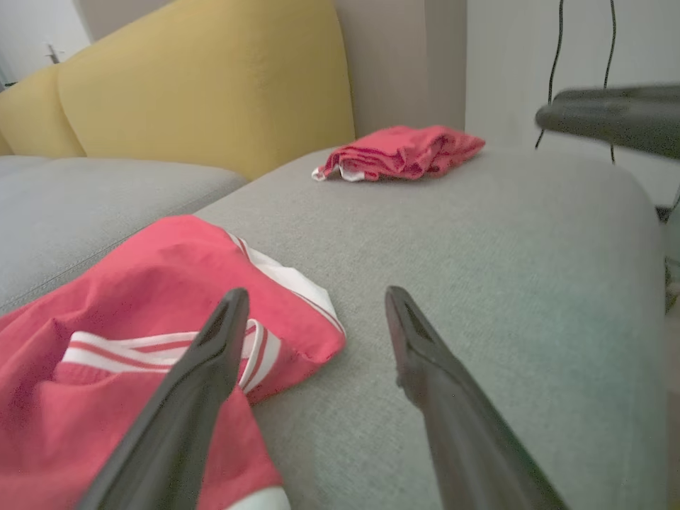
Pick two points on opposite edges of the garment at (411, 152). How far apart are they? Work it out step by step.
Real size ~ 19.0 cm
Edges: (330, 154), (479, 151)
Size in pixels = sqrt((479 - 330)**2 + (154 - 151)**2) = 149 px
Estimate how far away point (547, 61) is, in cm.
79.6
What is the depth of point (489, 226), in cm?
30.1
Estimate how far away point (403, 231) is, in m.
0.31
